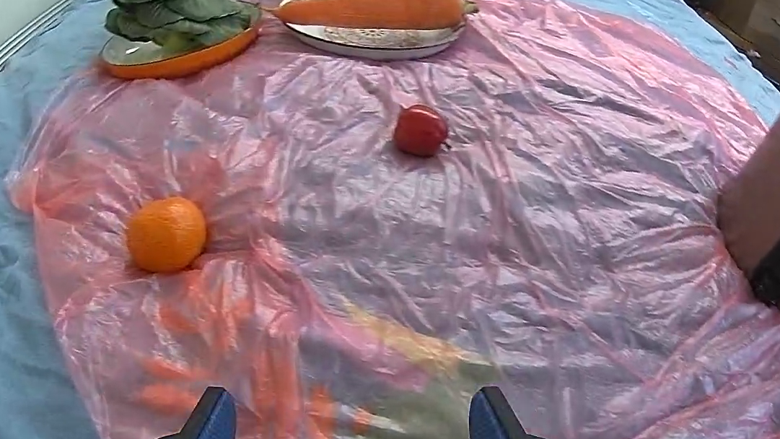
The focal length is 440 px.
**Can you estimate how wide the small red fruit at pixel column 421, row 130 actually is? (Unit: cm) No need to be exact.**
about 3 cm

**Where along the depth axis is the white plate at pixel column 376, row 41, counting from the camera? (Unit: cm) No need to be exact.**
about 36 cm

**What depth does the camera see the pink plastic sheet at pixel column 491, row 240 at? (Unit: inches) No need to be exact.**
about 9 in

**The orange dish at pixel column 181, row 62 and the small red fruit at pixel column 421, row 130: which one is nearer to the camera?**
the small red fruit

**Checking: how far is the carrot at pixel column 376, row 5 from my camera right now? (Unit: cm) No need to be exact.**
about 36 cm

